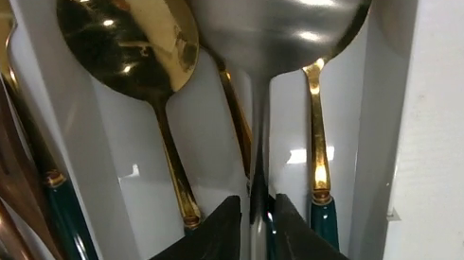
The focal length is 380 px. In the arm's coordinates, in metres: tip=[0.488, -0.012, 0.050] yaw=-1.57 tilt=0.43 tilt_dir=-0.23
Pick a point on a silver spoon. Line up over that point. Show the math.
Silver spoon: pixel (276, 3)
Going straight down, the gripper lands at: (257, 199)
Error right in the picture ≈ 0.006 m
Error up in the picture ≈ 0.075 m
Picture right, in the arm's axes = (cos(yaw), sin(yaw)) = (cos(-1.57), sin(-1.57)) = (0.001, -1.000)
Picture up, in the arm's axes = (-sin(yaw), cos(yaw)) = (1.000, 0.001)
Move = error right × picture right + error up × picture up = 0.006 × (0.001, -1.000) + 0.075 × (1.000, 0.001) = (0.075, -0.006) m
New position = tip + move = (0.488, -0.012) + (0.075, -0.006) = (0.563, -0.018) m
Length of the move = √(0.075² + (-0.006)²) = 0.075 m
Lined up before moving (within 0.02 m)? 0.075 ≥ 0.02, so no
